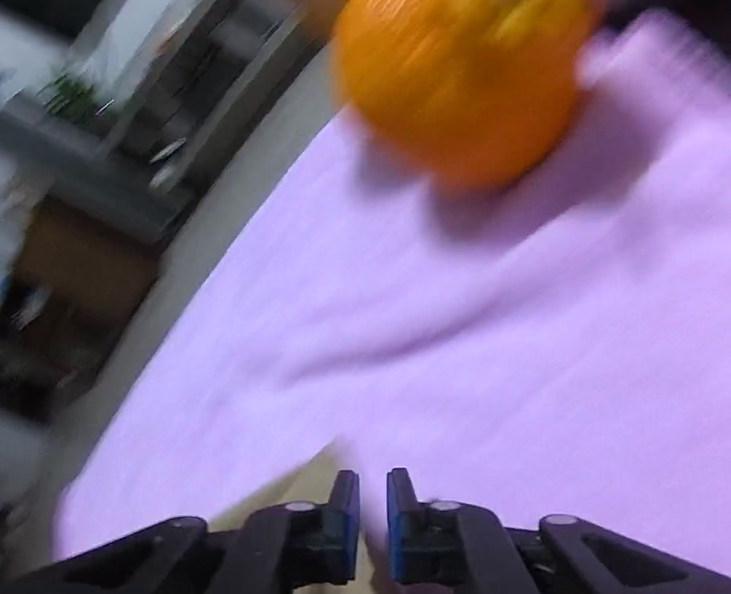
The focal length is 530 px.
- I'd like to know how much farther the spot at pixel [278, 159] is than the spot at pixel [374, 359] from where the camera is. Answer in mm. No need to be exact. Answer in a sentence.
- Along the optical axis, the spot at pixel [278, 159] is offset behind the spot at pixel [374, 359] by 1406mm.
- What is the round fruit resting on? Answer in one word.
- Cloth
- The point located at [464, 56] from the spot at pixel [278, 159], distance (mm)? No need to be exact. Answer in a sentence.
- The point located at [464, 56] and the spot at pixel [278, 159] sit about 1562mm from each other.
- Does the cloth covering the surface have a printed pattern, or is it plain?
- Plain, with some creases
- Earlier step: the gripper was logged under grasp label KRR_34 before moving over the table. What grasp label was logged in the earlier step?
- KRR_34
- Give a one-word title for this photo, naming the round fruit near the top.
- Orange
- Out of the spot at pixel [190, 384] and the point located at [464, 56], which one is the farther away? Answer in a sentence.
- Between the spot at pixel [190, 384] and the point located at [464, 56], the object deeper in the scene is the spot at pixel [190, 384].
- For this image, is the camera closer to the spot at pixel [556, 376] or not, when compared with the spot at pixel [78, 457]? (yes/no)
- Yes
